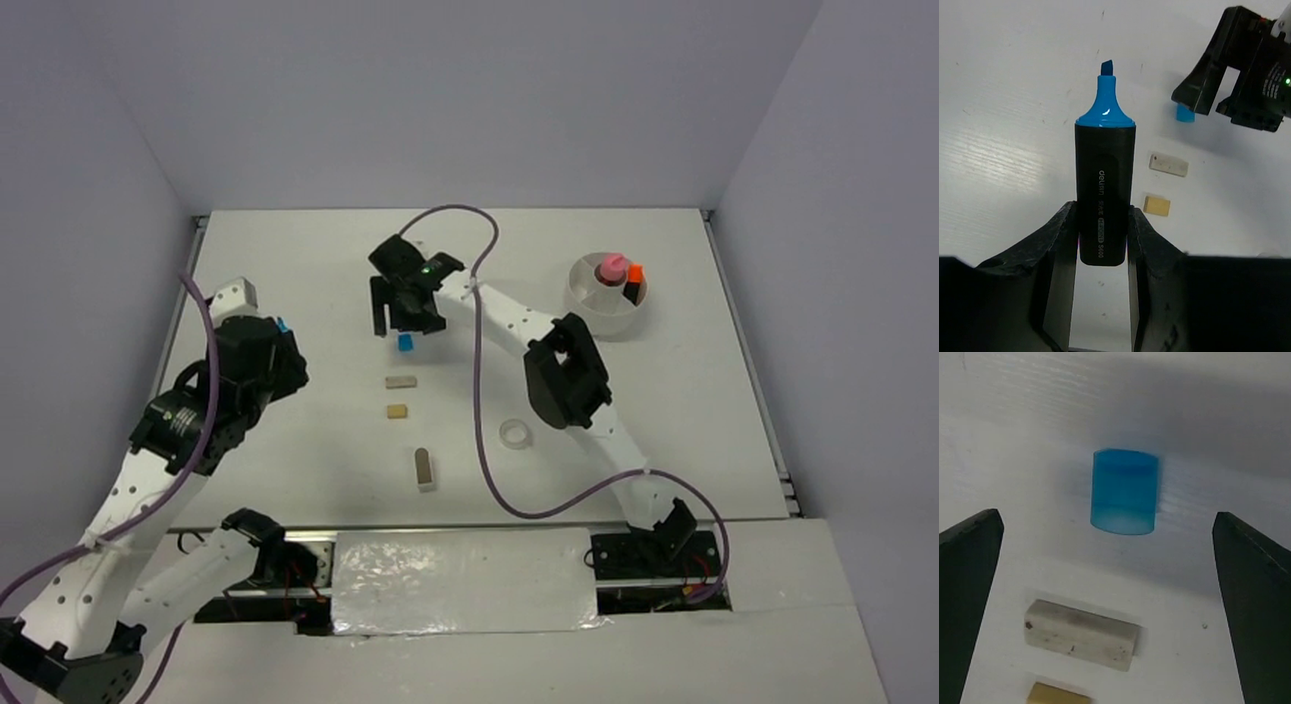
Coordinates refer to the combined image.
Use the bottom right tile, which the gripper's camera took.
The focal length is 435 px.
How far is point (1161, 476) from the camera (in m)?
0.175
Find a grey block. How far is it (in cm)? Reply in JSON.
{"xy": [1081, 632], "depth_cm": 20.6}
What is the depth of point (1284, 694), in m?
0.084
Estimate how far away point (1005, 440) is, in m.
0.183
